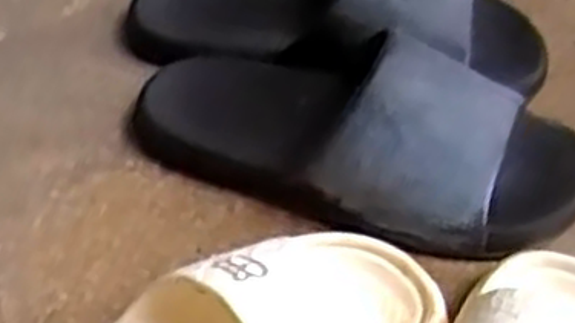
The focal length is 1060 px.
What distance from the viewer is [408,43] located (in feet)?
1.95

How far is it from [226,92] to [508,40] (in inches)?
7.35

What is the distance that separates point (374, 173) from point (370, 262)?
0.159 ft

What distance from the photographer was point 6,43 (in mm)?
706

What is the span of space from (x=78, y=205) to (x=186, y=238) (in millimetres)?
74

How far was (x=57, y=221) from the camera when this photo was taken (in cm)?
61.0

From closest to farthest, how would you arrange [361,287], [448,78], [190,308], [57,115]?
[190,308] < [361,287] < [448,78] < [57,115]

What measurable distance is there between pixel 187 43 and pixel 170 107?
0.179 feet

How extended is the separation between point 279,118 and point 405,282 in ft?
0.43

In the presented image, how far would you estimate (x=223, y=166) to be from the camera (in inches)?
24.17

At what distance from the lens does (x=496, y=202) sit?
1.897 feet

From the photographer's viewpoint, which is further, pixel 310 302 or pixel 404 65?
pixel 404 65

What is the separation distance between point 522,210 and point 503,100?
6.5cm

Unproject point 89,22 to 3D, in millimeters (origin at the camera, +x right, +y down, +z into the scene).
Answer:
(-135, -95, 722)

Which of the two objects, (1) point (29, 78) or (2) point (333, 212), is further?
(1) point (29, 78)

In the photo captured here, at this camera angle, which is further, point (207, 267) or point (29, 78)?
point (29, 78)

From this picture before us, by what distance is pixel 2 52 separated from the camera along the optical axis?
2.311 feet

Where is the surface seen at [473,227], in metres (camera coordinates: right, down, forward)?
(0.099, 0.035, 0.568)

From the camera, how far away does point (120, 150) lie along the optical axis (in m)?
0.64

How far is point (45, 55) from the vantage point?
697 millimetres

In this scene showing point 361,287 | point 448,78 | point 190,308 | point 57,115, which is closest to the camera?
point 190,308

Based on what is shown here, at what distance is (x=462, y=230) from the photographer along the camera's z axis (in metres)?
0.57

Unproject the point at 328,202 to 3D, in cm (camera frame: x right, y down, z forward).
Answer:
(2.3, 2.3, 58.6)
